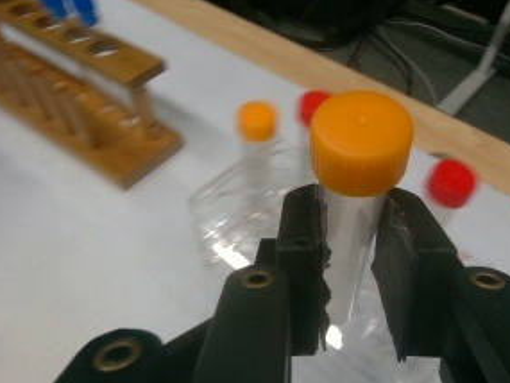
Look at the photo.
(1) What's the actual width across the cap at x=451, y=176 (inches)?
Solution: 0.7 inches
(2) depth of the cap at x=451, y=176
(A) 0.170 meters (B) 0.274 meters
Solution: A
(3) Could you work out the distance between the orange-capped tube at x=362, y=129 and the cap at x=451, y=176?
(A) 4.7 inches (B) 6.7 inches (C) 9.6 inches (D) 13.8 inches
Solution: A
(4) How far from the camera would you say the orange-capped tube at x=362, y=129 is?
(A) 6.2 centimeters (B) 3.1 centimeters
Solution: A
